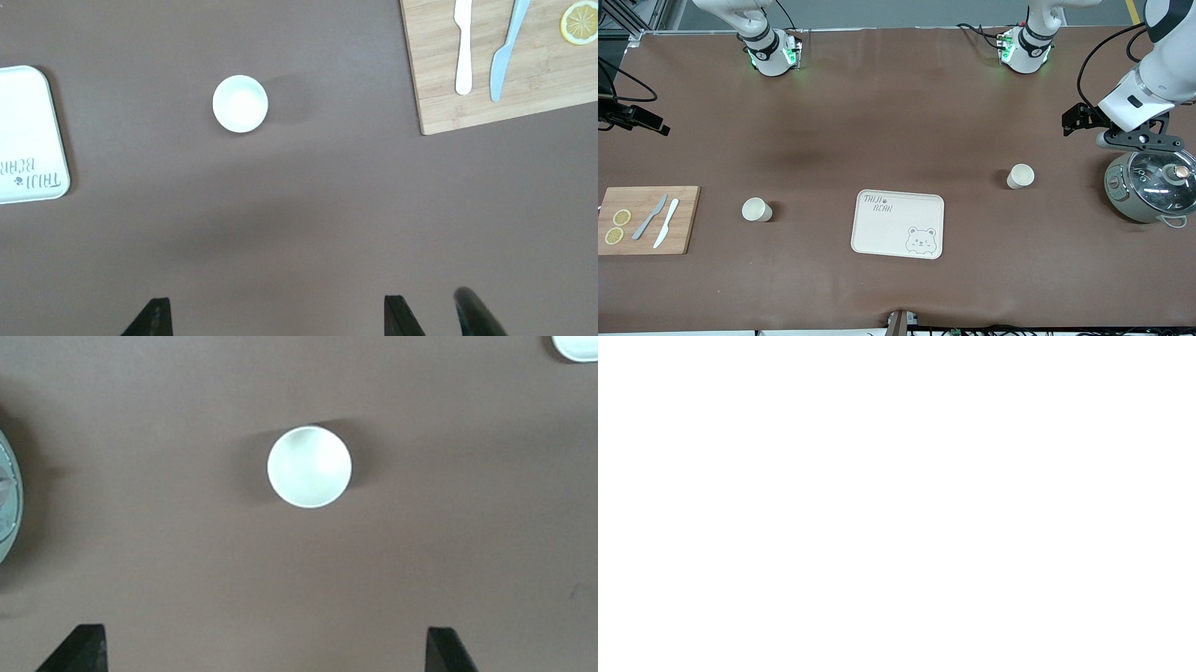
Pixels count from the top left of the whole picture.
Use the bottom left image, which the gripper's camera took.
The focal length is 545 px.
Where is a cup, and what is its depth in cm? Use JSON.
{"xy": [310, 466], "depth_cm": 55.3}
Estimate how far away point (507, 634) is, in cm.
61.9
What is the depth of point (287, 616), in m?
0.621
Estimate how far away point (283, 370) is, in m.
0.568
